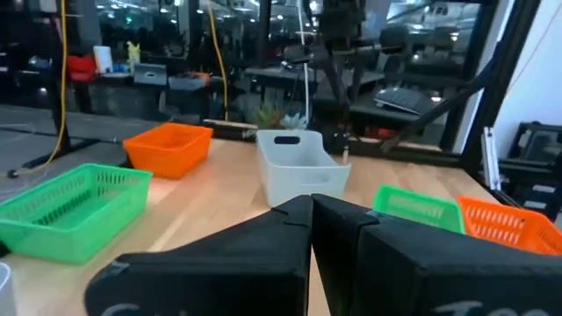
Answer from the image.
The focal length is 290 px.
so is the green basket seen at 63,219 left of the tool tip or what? Yes
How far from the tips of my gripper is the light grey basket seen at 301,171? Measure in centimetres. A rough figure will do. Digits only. 33
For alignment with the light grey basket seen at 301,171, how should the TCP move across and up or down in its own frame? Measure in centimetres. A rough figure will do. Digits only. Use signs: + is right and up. 2, -11
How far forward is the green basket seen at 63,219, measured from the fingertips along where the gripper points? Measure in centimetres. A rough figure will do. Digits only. 24
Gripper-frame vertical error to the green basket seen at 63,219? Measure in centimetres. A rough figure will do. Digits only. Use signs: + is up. -15
